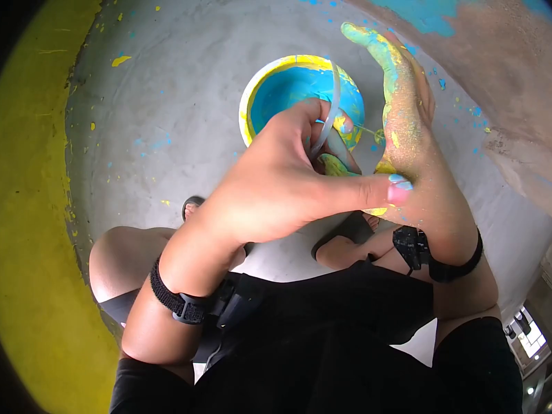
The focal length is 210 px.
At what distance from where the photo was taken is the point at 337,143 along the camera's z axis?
6.68 inches

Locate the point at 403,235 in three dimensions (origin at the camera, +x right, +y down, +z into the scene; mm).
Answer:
(146, 33, 212)

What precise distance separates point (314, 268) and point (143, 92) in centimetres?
85.1

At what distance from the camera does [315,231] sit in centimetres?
69.7

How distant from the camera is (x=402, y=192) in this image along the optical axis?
0.113 metres

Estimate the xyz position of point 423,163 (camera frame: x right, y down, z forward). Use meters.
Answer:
(0.102, -0.031, 0.120)

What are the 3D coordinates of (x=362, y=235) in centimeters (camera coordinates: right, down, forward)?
(28.0, 9.5, 64.5)

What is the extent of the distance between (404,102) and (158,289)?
23.7 centimetres

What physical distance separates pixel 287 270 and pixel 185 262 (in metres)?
0.682

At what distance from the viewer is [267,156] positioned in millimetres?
133

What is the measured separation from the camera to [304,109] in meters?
0.148

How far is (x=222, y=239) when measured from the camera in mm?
135

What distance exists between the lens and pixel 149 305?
158 millimetres

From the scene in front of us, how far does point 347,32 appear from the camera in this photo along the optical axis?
0.326 ft

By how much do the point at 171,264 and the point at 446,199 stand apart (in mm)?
219

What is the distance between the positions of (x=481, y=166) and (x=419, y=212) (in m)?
0.892

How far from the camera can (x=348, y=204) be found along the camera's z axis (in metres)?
0.117
